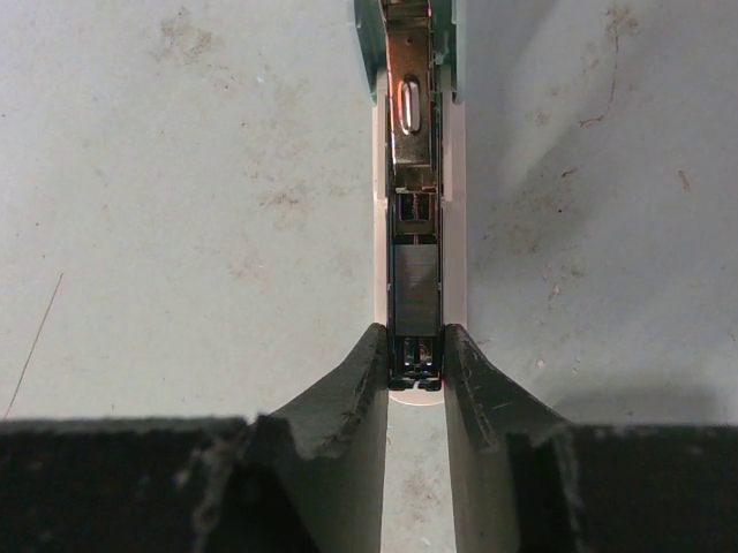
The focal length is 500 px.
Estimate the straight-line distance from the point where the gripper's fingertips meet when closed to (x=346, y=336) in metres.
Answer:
0.031

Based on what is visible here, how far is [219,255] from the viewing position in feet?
0.585

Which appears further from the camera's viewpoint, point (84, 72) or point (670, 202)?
point (84, 72)

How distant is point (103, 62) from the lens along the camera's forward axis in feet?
0.606

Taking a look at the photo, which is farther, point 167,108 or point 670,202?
point 167,108

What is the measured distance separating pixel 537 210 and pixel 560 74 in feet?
0.149

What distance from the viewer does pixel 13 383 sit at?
19.2cm

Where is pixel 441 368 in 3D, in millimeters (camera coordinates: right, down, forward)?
(21, 26, 138)

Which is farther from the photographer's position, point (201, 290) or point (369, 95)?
point (201, 290)

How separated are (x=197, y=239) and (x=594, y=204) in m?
0.136

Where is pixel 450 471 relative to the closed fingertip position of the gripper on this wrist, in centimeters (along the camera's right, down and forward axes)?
(1.2, 4.6, 1.1)

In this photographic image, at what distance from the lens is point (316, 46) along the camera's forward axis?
0.562 ft

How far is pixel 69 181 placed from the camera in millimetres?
187

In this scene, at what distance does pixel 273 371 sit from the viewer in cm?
17.6

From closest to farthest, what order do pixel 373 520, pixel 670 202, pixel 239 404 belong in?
pixel 373 520, pixel 670 202, pixel 239 404

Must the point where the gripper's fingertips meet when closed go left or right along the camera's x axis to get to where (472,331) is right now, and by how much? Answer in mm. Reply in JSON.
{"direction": "right", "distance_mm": 20}

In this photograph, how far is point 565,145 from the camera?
158mm

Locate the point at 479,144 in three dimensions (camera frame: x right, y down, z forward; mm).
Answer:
(37, -44, 162)

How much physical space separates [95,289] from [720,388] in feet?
0.711

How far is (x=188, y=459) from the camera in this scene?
0.036 m

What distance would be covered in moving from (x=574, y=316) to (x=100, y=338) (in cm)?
16.6

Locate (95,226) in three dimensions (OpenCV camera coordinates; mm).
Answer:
(-97, -18, 186)

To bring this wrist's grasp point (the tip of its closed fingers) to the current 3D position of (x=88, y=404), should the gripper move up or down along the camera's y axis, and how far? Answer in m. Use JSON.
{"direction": "down", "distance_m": 0.028}

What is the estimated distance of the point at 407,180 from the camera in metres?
0.137

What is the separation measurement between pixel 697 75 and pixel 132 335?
21.1 cm

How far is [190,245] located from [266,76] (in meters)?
0.064

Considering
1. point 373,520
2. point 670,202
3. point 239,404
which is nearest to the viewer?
point 373,520
